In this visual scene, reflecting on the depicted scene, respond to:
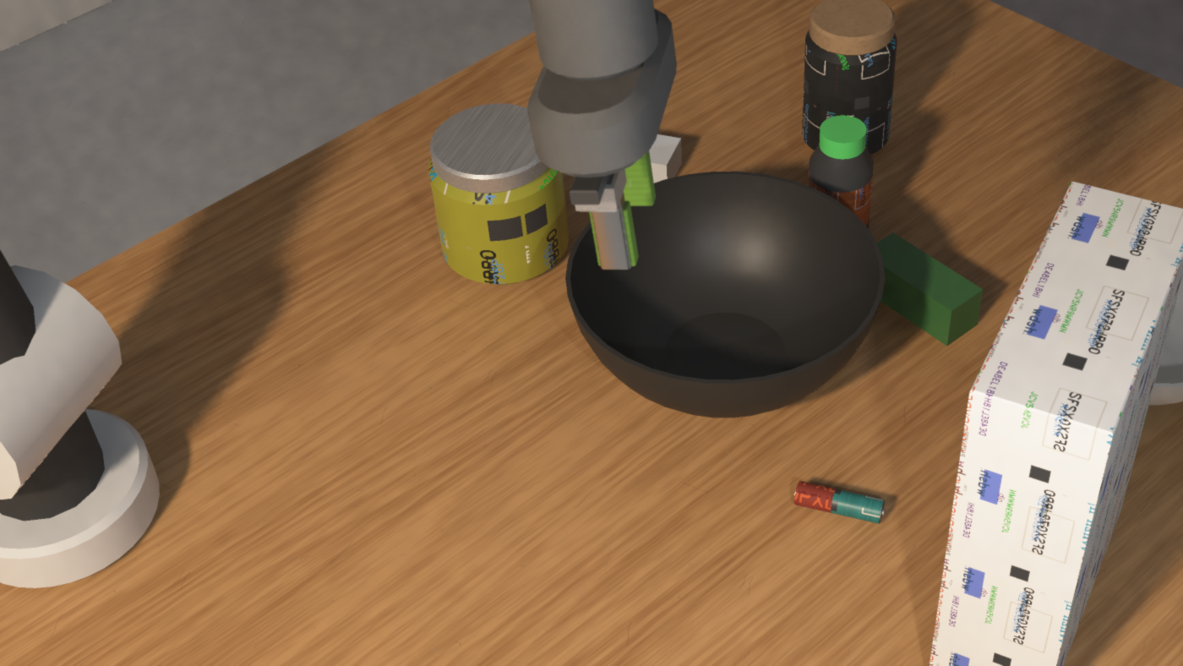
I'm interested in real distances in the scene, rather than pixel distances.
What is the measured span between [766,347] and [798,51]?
0.34 m

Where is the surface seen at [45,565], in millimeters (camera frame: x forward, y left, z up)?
(883, 309, -132)

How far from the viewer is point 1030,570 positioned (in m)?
0.72

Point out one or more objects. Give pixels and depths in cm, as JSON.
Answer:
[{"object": "jar", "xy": [849, 68], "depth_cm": 107.4}, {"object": "bowl", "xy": [730, 294], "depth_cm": 103.0}]

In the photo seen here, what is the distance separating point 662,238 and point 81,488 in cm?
39.3

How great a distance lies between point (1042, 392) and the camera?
66.0 cm

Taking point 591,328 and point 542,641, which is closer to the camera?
point 542,641

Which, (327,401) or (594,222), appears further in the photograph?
(327,401)

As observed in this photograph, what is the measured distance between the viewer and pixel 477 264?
104.6cm

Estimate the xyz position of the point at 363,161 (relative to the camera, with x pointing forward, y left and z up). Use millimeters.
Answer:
(1174, 171, 129)

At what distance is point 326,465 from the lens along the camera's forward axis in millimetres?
955

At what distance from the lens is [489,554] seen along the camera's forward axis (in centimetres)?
89.7

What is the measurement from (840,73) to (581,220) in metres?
0.21

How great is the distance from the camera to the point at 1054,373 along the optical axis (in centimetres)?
66.8

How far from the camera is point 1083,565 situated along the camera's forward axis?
0.72 m

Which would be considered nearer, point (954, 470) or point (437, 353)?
point (954, 470)

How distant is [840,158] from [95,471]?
0.50 m

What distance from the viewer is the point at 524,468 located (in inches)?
37.11
